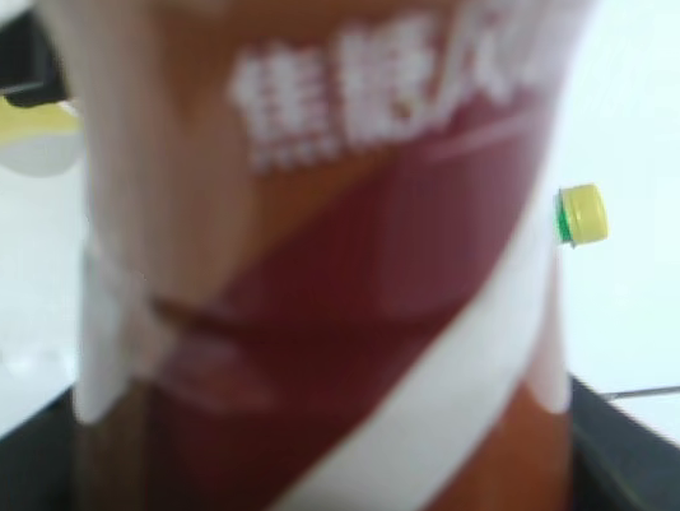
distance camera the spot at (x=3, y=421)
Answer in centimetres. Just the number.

25

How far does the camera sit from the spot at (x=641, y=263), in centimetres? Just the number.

39

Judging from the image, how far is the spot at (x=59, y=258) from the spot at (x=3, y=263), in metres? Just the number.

0.03

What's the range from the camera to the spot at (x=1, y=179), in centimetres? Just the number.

28

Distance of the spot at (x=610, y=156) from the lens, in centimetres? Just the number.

38

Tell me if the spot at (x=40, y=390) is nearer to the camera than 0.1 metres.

no

